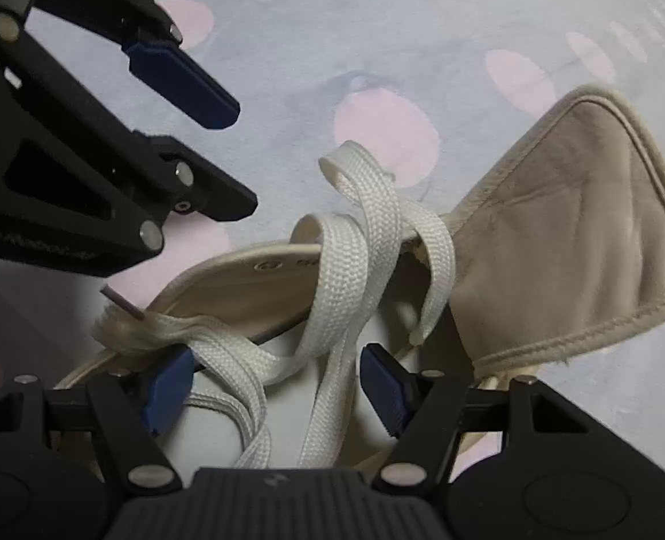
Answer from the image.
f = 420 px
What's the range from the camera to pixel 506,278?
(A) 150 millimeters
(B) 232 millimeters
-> (A) 150 millimeters
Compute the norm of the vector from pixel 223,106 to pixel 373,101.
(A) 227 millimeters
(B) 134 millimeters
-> (B) 134 millimeters
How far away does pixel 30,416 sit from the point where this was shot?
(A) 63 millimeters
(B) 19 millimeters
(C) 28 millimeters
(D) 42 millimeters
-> (A) 63 millimeters
